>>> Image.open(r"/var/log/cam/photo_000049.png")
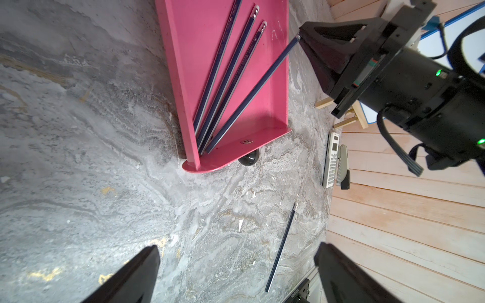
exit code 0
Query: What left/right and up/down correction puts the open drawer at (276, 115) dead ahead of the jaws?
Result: 6.0 cm to the right and 1.9 cm up
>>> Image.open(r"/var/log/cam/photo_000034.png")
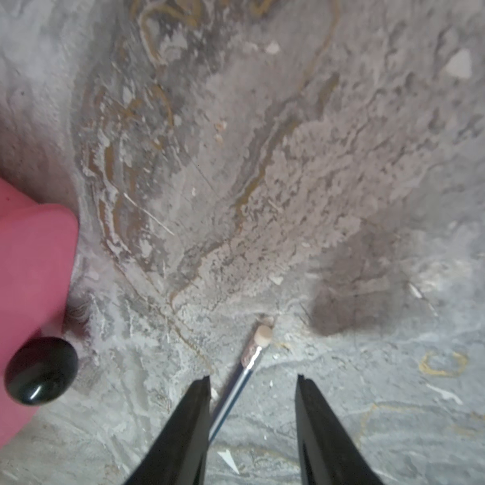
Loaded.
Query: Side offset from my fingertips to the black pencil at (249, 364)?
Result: 0.4 cm to the left
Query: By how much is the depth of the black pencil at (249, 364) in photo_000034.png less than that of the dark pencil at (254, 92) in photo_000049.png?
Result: 6.5 cm
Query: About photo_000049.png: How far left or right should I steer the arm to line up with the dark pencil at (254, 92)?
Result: 1.8 cm to the right
